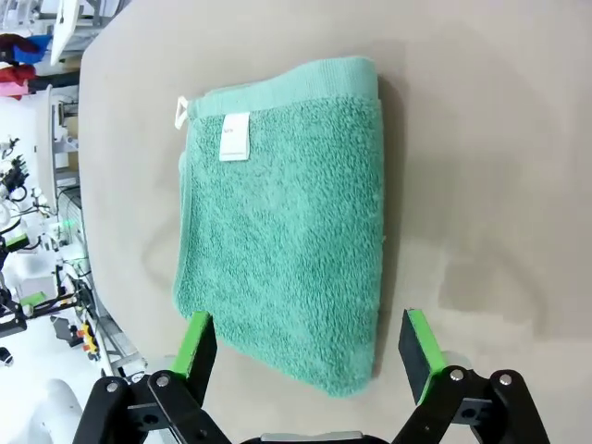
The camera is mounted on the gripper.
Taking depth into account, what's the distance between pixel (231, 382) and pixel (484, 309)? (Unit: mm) 271
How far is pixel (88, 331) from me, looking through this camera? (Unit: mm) 1635
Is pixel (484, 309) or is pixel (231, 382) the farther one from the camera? pixel (231, 382)
